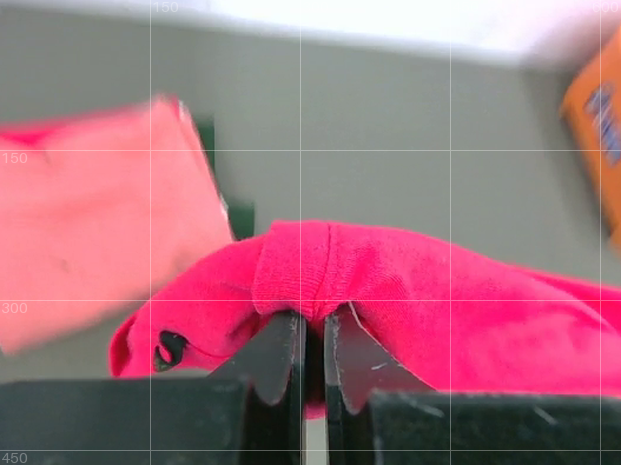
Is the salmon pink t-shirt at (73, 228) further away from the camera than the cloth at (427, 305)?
yes
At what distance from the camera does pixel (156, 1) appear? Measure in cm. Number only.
67.2
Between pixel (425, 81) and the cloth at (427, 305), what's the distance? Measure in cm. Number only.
69.7
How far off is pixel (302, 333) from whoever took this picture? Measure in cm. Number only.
10.0
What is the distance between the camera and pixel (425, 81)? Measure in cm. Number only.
76.5
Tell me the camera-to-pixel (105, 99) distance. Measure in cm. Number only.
62.2
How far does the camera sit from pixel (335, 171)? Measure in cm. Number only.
65.8
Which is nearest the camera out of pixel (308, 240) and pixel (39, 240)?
pixel (308, 240)
